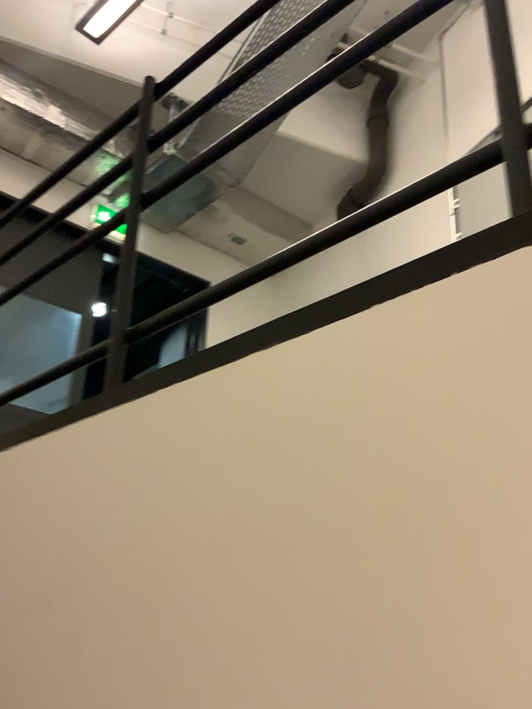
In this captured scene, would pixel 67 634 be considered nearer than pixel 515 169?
No

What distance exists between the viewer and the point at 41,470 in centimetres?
155

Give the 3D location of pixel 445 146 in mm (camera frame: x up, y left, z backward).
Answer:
(1272, -1097, -4388)

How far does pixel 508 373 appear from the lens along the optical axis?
832 mm

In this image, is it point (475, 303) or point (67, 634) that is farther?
point (67, 634)

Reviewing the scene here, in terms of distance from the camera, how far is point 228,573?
1.04m

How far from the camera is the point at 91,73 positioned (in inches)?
186

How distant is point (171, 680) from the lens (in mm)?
1046

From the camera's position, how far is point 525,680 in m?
0.70

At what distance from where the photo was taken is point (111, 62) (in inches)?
184

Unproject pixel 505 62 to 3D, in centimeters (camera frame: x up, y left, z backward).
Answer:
(43, -36, -107)

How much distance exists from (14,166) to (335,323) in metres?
4.49

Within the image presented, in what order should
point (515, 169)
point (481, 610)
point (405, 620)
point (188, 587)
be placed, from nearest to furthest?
point (481, 610)
point (405, 620)
point (515, 169)
point (188, 587)

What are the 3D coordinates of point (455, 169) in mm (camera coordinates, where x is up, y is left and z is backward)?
(258, -264, -1000)

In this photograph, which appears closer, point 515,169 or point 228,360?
point 515,169

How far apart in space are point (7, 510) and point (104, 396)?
37 cm

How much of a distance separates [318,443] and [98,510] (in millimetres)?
537

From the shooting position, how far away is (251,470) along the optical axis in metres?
1.09

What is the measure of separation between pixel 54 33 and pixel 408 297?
4463 millimetres

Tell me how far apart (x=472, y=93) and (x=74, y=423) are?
3563 millimetres

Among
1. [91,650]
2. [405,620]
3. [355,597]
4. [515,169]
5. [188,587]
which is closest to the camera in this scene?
[405,620]

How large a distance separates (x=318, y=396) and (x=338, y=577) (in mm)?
263

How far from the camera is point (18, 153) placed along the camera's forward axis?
493 centimetres
